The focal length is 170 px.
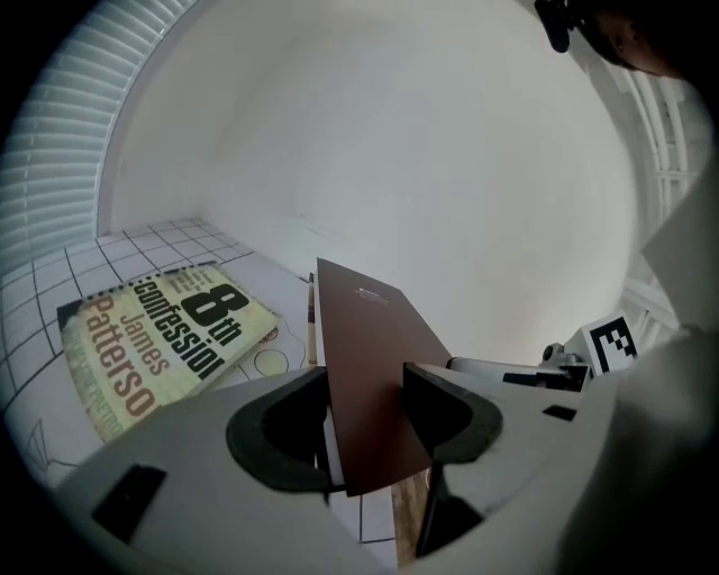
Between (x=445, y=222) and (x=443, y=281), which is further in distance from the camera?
(x=443, y=281)

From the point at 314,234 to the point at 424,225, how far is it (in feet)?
0.926

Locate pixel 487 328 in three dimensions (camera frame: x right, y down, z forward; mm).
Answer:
(452, 152, 524)

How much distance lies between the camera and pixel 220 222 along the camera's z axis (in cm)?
38.7

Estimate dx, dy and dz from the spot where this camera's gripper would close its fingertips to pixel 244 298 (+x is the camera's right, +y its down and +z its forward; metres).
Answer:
(-0.178, -0.036, 0.106)

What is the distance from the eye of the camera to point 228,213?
38.0 cm

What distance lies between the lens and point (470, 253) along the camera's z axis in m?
0.432

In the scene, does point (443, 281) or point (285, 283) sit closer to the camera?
point (285, 283)

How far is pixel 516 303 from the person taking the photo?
492 mm

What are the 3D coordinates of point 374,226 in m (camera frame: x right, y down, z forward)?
(0.032, -0.151, 0.409)

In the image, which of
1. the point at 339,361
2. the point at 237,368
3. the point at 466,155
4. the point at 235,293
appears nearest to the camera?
the point at 339,361

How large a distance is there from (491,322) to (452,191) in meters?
0.464

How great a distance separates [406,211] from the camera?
39.6 centimetres

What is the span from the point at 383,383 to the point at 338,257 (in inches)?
14.64

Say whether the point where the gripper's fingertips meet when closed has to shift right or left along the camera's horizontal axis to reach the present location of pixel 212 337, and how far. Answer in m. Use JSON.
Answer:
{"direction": "left", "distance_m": 0.166}

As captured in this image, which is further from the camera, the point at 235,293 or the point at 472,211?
the point at 472,211

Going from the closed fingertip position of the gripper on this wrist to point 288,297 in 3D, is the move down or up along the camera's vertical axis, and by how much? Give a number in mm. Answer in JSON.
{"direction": "up", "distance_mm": 30}

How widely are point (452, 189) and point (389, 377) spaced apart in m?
0.465

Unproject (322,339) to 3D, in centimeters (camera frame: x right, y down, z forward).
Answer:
(-2.4, 3.3, 10.2)

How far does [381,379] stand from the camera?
0.099 m

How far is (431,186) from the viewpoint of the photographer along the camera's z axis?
1.222 ft

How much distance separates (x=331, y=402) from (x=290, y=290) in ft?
1.108

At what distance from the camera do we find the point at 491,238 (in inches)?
16.34

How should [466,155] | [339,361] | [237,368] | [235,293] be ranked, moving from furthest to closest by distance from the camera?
1. [466,155]
2. [235,293]
3. [237,368]
4. [339,361]

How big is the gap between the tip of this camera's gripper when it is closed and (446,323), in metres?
0.487

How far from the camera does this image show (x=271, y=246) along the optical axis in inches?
16.50

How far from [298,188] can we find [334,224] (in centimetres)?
12.9
